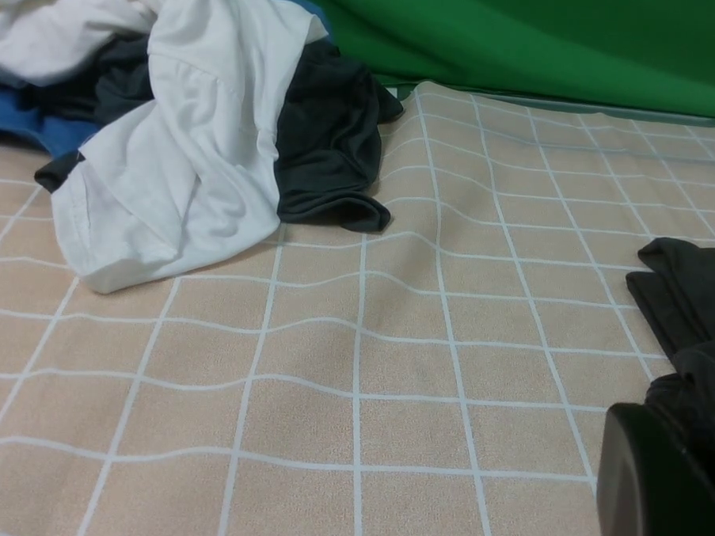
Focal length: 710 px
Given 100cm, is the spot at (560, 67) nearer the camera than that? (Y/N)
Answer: Y
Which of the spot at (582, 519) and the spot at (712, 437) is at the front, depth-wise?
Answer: the spot at (712, 437)
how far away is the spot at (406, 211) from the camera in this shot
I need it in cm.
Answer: 46.6cm
